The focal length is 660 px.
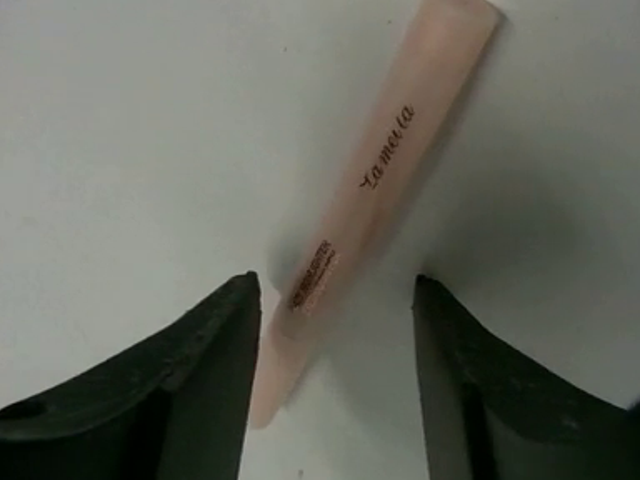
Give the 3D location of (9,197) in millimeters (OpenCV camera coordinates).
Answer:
(-82, -11, 178)

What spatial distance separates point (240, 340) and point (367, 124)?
4.9 centimetres

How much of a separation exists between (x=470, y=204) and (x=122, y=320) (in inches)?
4.41

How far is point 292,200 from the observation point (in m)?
0.15

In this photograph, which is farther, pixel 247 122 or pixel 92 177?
pixel 92 177

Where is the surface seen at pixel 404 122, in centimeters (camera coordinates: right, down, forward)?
(1.6, -2.2, 12.3)

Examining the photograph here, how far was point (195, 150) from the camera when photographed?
5.78 inches

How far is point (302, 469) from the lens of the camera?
0.21 meters

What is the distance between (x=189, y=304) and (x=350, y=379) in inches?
1.89

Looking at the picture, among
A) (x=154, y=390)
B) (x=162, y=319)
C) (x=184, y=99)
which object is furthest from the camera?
(x=162, y=319)

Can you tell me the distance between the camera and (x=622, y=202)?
119 millimetres

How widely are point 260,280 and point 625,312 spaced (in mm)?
85

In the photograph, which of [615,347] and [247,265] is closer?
[615,347]

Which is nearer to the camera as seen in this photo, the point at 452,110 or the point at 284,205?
the point at 452,110

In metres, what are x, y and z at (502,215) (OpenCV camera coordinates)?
(0.037, -0.005, 0.130)

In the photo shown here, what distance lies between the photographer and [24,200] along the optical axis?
177 mm

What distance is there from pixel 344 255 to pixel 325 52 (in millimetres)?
47

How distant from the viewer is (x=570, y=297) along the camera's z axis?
0.446ft

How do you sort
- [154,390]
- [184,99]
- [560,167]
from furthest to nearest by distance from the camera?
[184,99] > [560,167] > [154,390]

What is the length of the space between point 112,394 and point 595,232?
92 mm

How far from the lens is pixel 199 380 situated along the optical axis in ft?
0.32

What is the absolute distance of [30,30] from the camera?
0.14 meters

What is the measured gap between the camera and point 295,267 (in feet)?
0.52
